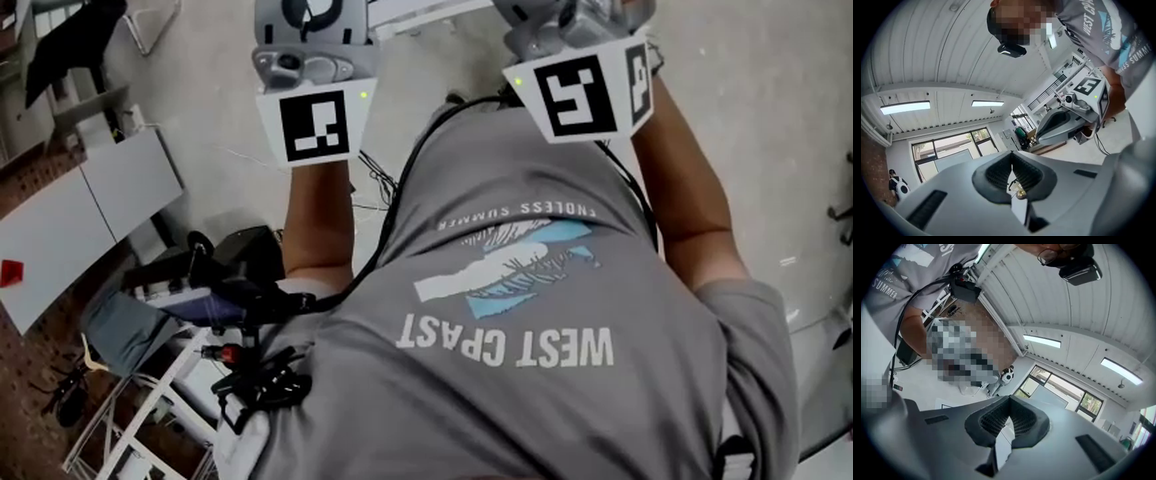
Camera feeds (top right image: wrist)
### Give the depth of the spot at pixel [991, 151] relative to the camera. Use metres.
2.57m

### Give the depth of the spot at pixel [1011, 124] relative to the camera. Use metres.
4.58m

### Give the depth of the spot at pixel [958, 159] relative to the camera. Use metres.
1.62m

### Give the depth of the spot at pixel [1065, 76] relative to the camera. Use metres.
5.26m

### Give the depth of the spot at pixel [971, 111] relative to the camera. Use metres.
2.33m

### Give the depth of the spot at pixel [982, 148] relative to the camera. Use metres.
2.82m

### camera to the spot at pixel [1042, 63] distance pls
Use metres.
2.02m

